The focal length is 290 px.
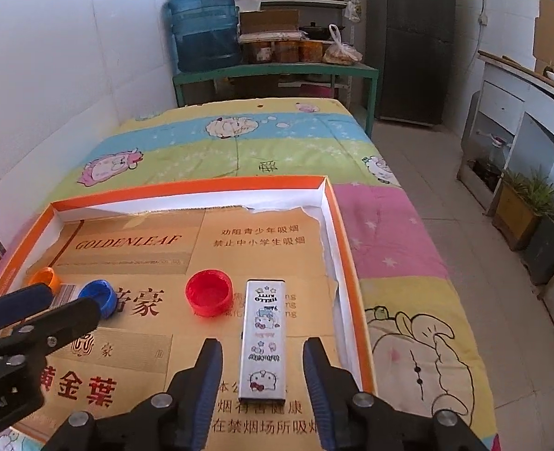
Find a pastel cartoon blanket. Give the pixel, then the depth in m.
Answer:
(387, 236), 0.236 m

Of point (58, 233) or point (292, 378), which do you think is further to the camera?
point (58, 233)

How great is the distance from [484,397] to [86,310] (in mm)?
245

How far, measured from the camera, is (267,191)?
9.99 inches

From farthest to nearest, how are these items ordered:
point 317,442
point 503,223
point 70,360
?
point 503,223 → point 70,360 → point 317,442

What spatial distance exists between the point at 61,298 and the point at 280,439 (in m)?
0.198

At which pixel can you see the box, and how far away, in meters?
(193, 190), 0.253 meters

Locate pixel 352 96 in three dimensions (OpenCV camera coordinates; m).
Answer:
(0.631, -1.107, 2.163)

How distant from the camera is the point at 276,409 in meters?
0.129

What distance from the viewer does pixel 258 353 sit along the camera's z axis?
143 millimetres

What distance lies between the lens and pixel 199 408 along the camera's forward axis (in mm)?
70

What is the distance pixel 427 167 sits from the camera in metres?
1.469

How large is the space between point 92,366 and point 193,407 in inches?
4.97

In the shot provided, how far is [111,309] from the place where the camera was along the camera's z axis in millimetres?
167

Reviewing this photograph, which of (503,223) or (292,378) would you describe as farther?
(503,223)

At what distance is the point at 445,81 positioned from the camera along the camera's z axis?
5.710 feet

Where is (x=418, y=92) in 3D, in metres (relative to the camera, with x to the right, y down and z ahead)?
(1.082, -1.070, 1.832)

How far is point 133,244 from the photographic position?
230 mm

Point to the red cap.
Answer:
[209, 293]

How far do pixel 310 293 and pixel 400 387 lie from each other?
0.086 meters

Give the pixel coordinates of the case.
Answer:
(262,319)
